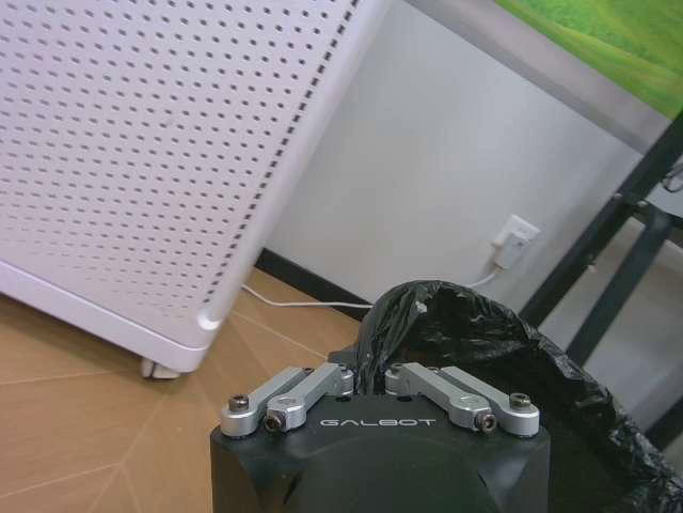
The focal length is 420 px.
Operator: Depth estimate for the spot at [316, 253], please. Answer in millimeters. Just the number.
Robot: 1061
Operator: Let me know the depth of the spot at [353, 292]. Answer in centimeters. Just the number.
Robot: 109.5
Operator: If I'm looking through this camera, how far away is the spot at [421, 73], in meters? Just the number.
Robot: 0.908
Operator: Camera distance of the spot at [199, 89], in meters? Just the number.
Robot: 0.438
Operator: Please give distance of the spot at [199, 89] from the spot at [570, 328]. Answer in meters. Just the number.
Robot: 1.075
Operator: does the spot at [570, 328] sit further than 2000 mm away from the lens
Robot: No
